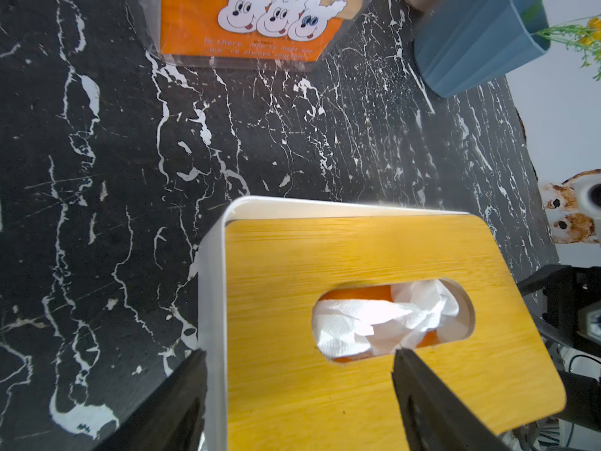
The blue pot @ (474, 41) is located thirty-nine centimetres from the end effector's fingertips.
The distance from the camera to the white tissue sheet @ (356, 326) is fifteen centimetres.
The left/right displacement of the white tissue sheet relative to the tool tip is three centimetres right.
